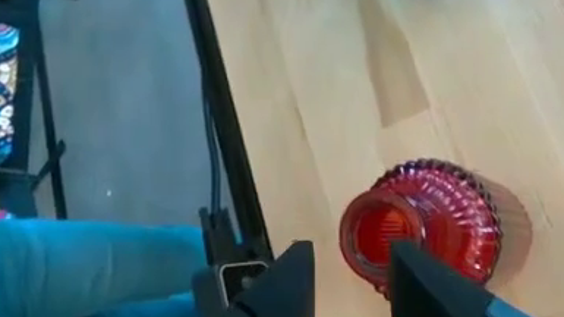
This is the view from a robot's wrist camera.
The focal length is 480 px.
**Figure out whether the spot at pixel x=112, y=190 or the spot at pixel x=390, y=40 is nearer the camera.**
the spot at pixel x=390, y=40

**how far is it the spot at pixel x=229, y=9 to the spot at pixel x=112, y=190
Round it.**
5 ft

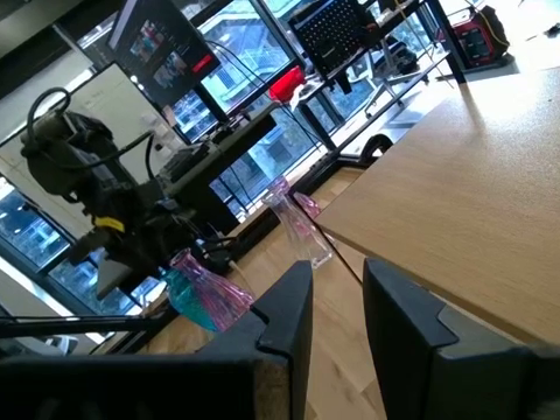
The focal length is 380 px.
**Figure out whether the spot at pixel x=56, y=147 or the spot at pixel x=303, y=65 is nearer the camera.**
the spot at pixel x=56, y=147

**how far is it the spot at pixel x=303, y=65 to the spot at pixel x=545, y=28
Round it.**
6 ft

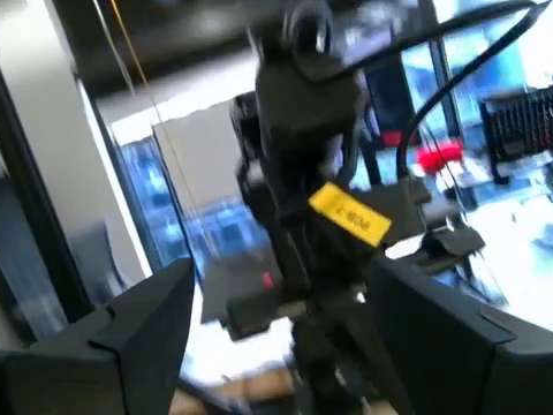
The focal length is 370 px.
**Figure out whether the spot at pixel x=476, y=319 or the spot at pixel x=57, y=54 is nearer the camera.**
the spot at pixel x=476, y=319

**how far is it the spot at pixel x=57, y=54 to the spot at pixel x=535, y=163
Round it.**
12 ft

